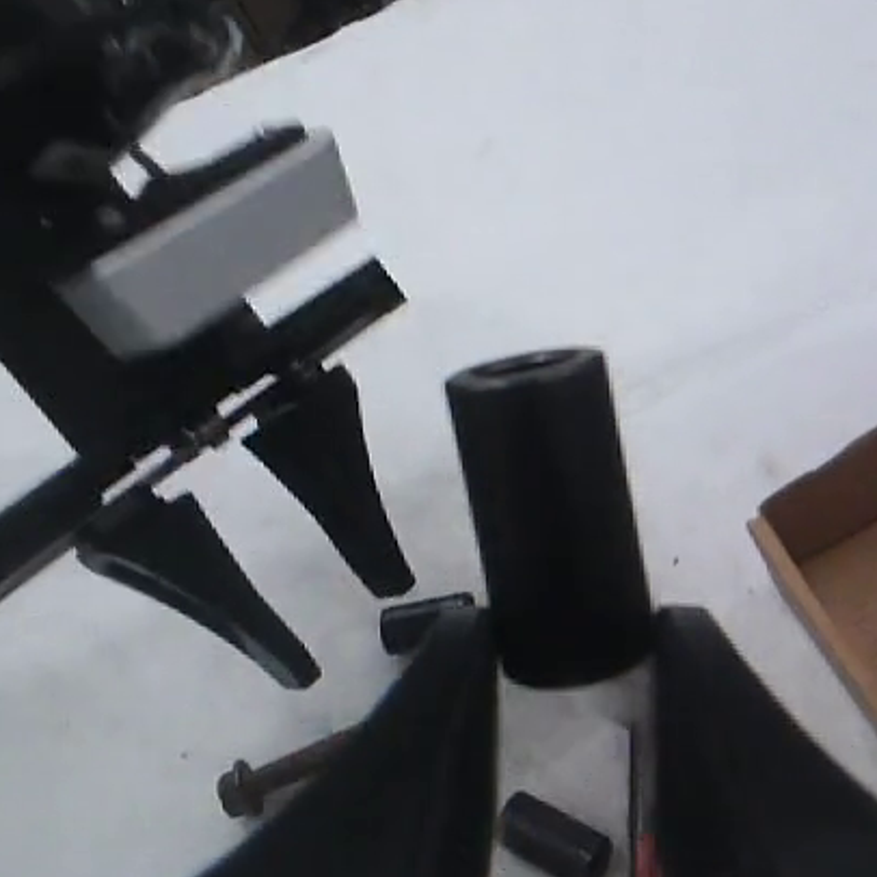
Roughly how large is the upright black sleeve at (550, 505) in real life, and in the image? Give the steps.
Physical span ~ 3.6 cm
Edges: (522, 354), (584, 685)
Span in the image = sqrt((584 - 522)**2 + (685 - 354)**2) = 337 px
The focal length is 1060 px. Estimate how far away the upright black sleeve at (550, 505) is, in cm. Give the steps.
Depth = focal length * physical span / span in the image = 1060 * 3.6 / 337 = 11.3 cm
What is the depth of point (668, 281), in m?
0.485
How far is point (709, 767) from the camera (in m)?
0.085
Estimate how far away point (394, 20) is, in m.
0.709
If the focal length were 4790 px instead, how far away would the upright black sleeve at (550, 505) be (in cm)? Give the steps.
Depth = focal length * physical span / span in the image = 4790 * 3.6 / 337 = 51.2 cm
